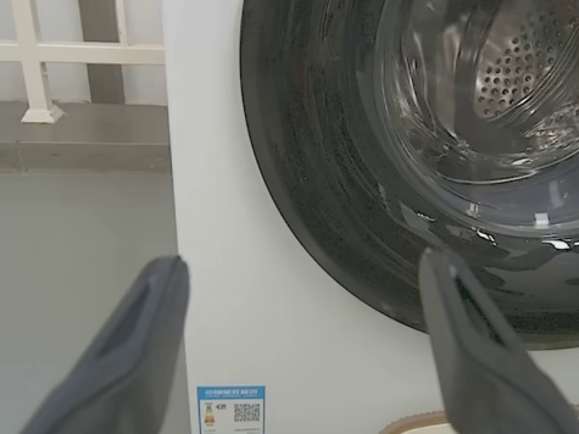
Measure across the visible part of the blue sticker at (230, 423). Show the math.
Real size ≈ 6.4 cm
Edges: (196, 423), (265, 423)
Size in pixels = 265 - 196 = 69 px
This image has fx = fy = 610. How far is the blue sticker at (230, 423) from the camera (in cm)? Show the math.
Distance = focal length × real size / size in pixels = 610 × 6.4 / 69 = 56.6 cm
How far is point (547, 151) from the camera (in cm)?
52.9
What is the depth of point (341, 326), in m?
0.536
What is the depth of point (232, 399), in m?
0.563
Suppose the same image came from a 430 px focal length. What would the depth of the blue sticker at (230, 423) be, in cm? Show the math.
Distance = focal length × real size / size in pixels = 430 × 6.4 / 69 = 39.9 cm
